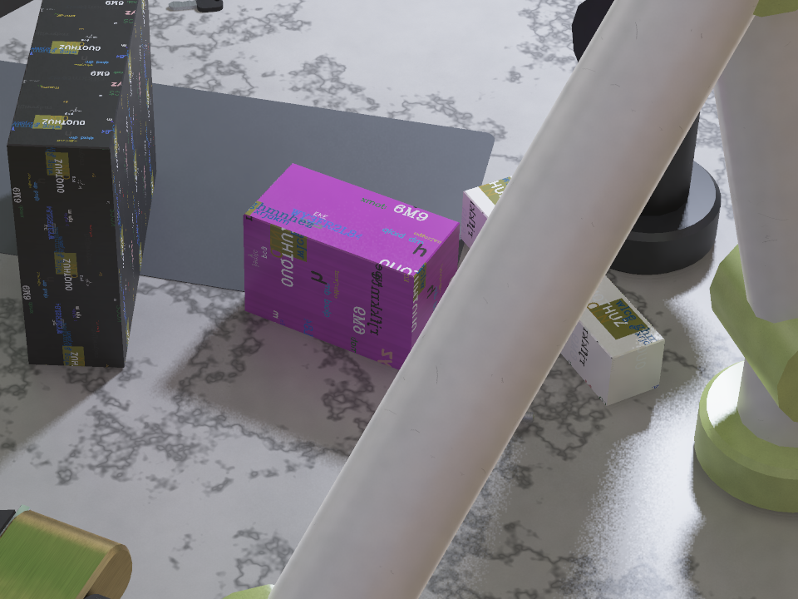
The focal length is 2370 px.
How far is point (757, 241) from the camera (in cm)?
127.2
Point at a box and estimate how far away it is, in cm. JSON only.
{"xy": [83, 178], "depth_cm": 136.2}
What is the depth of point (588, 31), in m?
1.462
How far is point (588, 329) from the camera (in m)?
1.437
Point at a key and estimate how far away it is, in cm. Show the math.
Pixel: (198, 5)
Edge pixels: (169, 6), (223, 6)
Size in pixels = 223 - 169 = 54 px
Physical size: about 4.0 cm
Depth = focal length * physical size / size in pixels = 2370 * 4.0 / 54 = 175.6 cm
